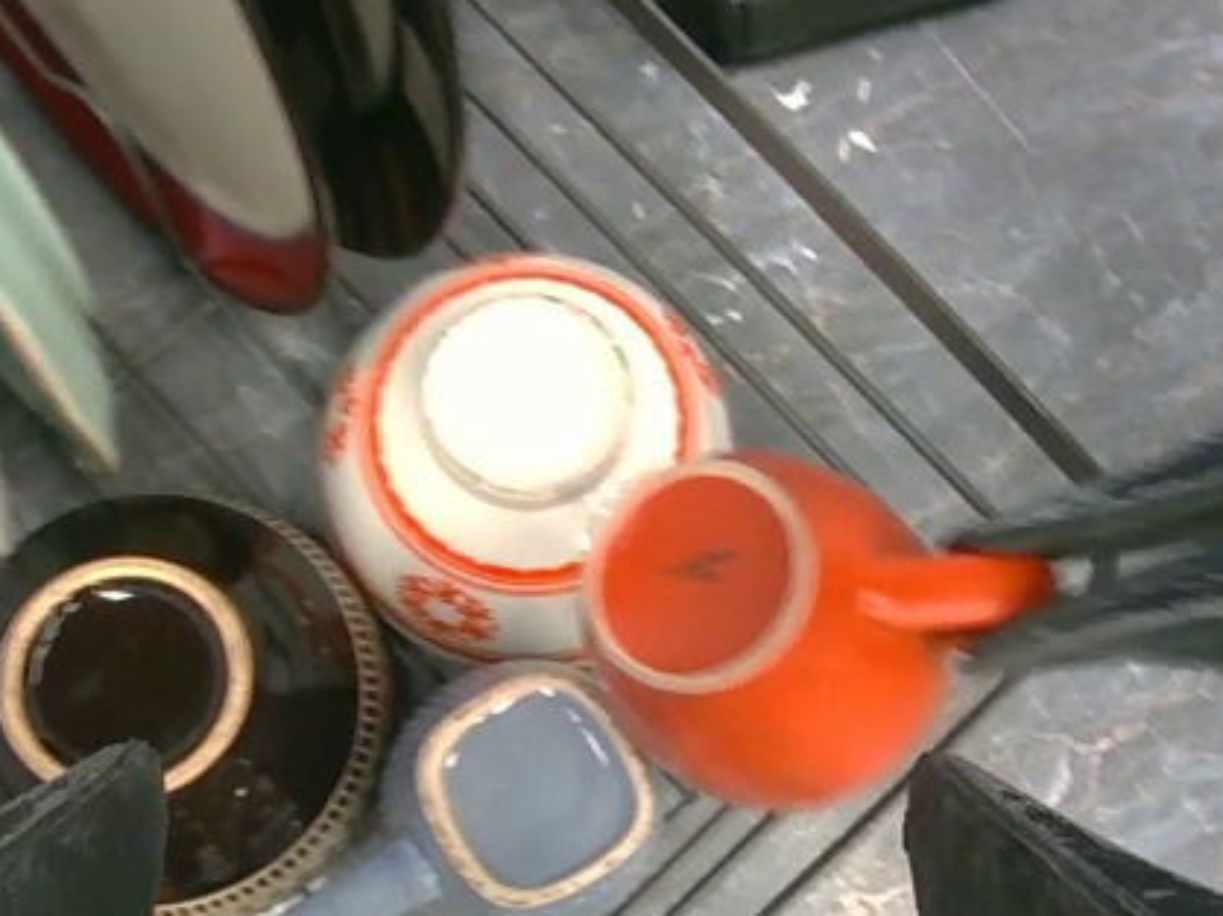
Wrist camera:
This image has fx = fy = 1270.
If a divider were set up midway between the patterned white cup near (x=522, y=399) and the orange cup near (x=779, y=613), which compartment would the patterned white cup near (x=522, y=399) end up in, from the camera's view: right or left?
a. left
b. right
a. left

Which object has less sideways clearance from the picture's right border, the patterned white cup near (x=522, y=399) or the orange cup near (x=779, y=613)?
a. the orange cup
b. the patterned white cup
a. the orange cup

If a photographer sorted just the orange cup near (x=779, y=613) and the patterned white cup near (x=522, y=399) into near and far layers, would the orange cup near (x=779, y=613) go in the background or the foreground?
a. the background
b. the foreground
b. the foreground

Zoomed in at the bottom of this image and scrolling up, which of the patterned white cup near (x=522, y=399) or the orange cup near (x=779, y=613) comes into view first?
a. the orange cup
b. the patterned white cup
a. the orange cup

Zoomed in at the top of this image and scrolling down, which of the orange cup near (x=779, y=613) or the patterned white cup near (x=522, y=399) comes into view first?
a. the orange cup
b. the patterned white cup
b. the patterned white cup

